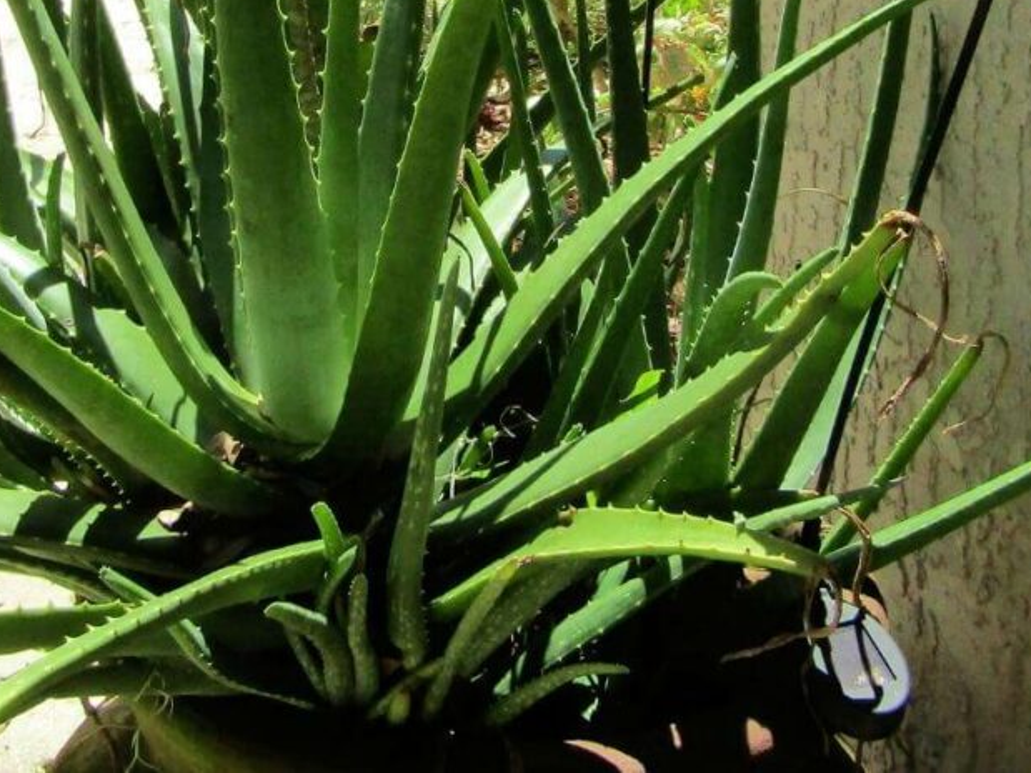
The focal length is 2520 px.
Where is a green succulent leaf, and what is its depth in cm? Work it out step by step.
Pixel: (633, 545)
Edge pixels: (432, 603), (813, 552)
Apparent size = √((813 - 432)² + (603 - 552)²) = 384 px
Actual size ≈ 16.9 cm
Depth = focal length · actual size / apparent size = 2520 · 16.9 / 384 = 110.9 cm
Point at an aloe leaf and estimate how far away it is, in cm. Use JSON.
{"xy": [445, 119], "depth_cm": 116.7}
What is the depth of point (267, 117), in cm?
117.5
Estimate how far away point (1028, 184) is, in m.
1.406
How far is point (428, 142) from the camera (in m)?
1.173
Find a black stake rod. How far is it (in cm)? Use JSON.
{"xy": [928, 155], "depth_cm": 127.7}
